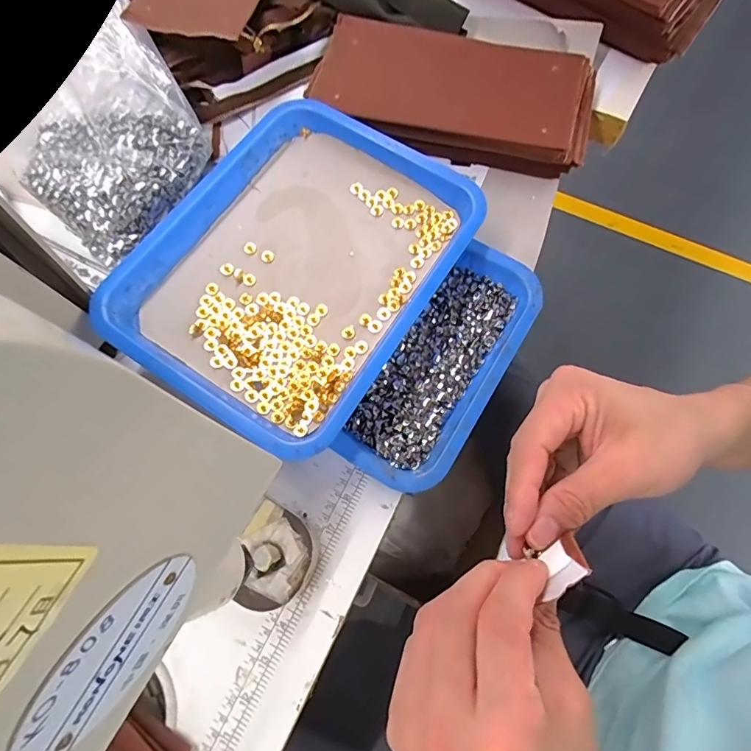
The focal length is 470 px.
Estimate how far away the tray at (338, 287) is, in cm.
39.8
